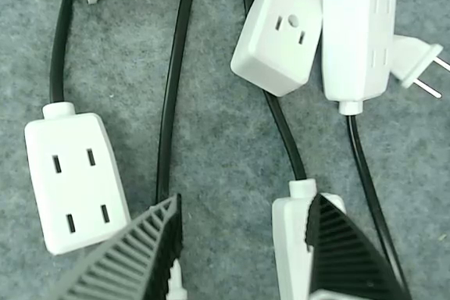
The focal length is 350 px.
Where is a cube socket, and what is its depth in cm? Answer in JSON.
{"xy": [281, 31], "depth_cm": 14.8}
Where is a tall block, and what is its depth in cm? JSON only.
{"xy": [359, 31], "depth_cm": 15.1}
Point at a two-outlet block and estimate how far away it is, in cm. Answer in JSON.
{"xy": [74, 180], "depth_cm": 12.9}
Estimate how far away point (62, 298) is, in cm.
7.9
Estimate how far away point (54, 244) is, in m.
0.124
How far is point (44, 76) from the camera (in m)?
0.155
